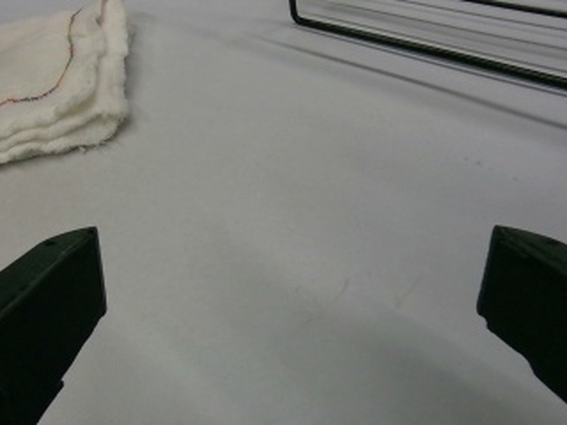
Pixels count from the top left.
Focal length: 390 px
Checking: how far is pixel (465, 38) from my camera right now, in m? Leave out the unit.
0.222
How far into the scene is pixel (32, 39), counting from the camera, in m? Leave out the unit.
0.248
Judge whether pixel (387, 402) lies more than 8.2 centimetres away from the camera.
yes
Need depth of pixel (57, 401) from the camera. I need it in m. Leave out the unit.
0.124
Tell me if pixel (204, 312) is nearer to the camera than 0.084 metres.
no
